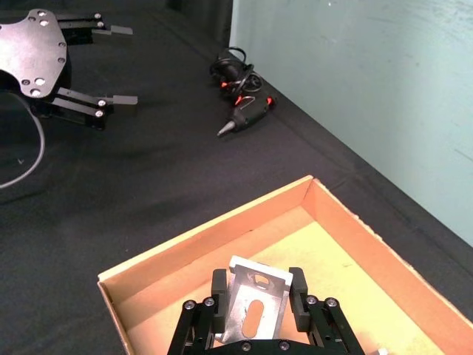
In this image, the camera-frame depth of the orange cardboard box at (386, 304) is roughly 10 inches.
